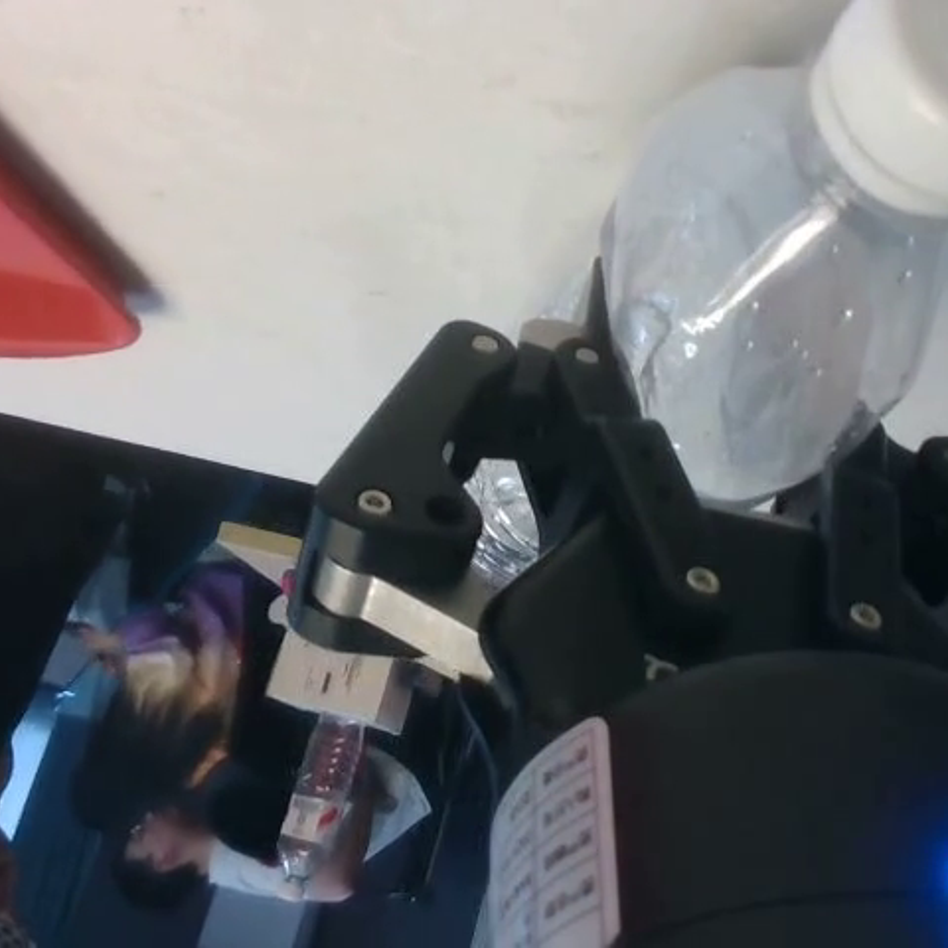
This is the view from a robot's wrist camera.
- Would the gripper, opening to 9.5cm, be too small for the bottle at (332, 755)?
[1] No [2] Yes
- 1
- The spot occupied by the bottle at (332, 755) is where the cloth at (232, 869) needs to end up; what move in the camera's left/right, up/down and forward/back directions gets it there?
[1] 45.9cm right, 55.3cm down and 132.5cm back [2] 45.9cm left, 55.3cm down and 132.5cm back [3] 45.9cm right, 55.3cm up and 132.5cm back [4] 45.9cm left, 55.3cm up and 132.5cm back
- 3
